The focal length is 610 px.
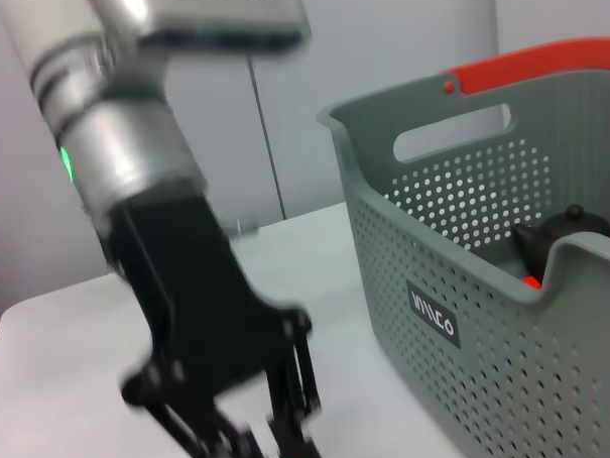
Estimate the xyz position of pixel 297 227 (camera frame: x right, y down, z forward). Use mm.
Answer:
(-9, -2, 751)

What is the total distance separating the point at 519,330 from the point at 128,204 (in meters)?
0.190

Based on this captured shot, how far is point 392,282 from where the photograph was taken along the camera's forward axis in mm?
393

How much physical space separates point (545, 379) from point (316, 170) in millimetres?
597

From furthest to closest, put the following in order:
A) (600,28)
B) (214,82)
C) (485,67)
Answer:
(214,82)
(600,28)
(485,67)

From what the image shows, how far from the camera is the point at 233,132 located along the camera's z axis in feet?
2.575

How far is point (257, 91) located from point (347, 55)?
0.407ft

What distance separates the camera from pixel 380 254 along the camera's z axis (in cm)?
40.1

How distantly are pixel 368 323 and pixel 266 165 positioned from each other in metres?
0.347

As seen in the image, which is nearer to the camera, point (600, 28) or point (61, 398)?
point (61, 398)

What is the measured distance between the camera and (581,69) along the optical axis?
50.4 centimetres

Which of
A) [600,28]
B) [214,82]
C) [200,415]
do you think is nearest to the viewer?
[200,415]

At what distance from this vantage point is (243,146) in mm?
795

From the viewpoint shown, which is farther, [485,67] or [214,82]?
[214,82]

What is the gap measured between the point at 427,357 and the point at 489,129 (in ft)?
1.927

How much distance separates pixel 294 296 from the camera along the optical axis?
23.51 inches

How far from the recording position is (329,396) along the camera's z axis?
17.78 inches

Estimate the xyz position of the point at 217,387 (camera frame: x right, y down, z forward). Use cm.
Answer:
(-4.1, 7.4, 28.5)

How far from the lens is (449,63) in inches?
32.45

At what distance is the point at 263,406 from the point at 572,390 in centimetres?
26.1

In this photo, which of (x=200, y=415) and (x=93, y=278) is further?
(x=93, y=278)

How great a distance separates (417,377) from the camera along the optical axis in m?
0.402

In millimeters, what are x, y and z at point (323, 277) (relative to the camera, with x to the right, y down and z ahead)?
(18, 50, 621)
